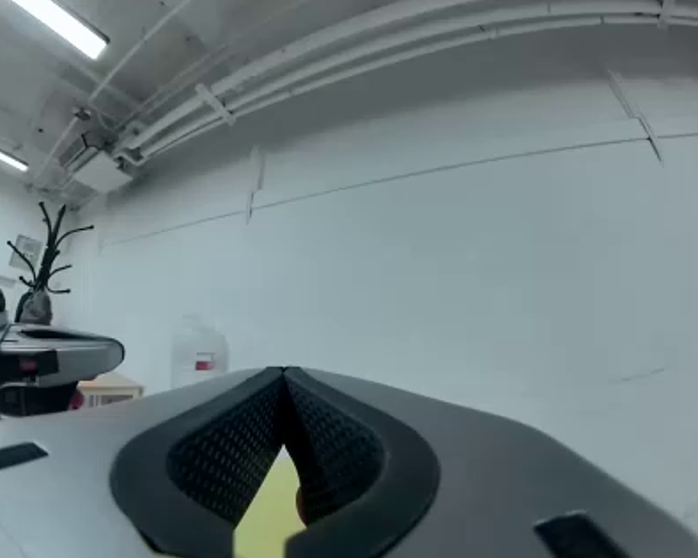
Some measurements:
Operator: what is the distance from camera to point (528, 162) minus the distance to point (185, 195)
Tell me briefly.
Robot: Estimated -0.84 meters.
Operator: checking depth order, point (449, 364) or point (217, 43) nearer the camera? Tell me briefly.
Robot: Looks like point (449, 364).
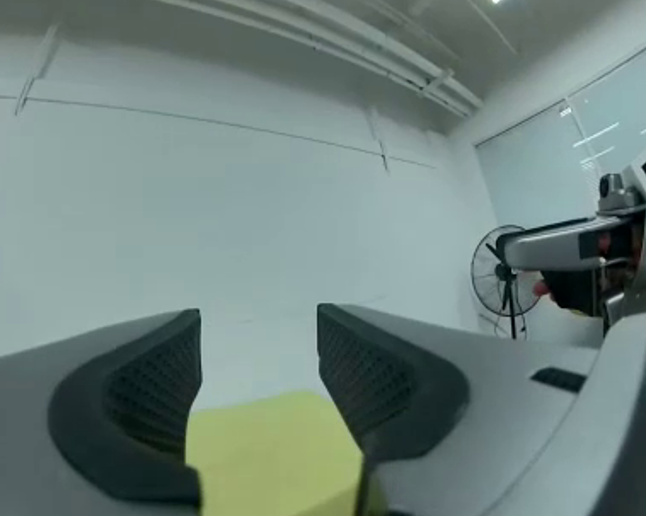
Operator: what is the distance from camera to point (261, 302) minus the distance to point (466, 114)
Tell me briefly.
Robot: Estimated -1.34 meters.
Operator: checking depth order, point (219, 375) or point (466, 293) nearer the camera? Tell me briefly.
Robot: Looks like point (219, 375).
